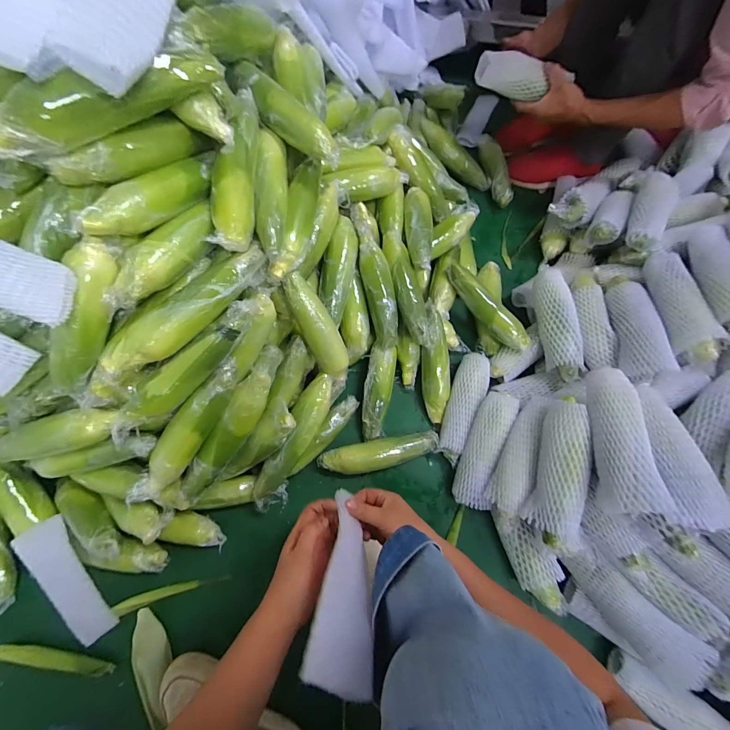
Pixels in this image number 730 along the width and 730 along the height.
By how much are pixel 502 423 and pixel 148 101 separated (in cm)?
69.5

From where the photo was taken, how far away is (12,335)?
445 mm

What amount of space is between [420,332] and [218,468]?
43.4 cm

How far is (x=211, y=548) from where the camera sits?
627 mm

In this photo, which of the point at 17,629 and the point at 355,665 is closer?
the point at 355,665

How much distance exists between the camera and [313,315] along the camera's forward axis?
0.568 meters

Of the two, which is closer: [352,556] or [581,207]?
[352,556]

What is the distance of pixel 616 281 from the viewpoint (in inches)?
28.09

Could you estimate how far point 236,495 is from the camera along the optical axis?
2.074 feet

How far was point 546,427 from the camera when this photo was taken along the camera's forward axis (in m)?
0.578

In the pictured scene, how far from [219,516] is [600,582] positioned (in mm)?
663

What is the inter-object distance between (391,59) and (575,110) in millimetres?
511

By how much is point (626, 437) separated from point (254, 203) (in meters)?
0.639

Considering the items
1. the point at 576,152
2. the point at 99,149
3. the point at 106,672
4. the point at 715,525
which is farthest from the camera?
the point at 576,152

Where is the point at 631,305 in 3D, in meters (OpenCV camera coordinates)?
(0.515, -0.116, 0.659)

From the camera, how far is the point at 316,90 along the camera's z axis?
60.9 centimetres

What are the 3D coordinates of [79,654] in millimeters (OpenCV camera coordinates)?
(-484, 490, 577)

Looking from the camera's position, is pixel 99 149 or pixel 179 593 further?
pixel 179 593

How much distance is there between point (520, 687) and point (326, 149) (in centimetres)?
59.9

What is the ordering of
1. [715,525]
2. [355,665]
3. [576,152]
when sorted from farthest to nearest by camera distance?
[576,152], [715,525], [355,665]

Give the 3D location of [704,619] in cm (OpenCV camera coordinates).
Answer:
(47.9, 35.9, 48.0)

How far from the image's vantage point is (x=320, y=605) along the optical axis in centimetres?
36.5

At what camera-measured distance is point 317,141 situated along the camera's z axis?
0.494 m
